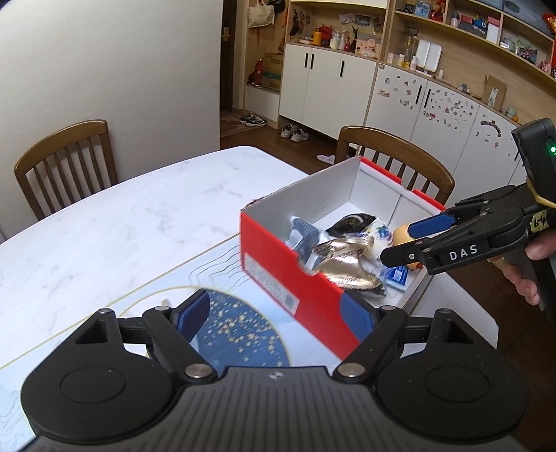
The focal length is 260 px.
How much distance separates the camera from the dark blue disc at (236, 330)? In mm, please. 309 millimeters
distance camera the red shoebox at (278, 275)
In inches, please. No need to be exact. 12 inches
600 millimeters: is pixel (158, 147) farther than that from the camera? yes
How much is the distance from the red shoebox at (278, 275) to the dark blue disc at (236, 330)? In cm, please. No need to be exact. 9 centimeters
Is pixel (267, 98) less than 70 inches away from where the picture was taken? no
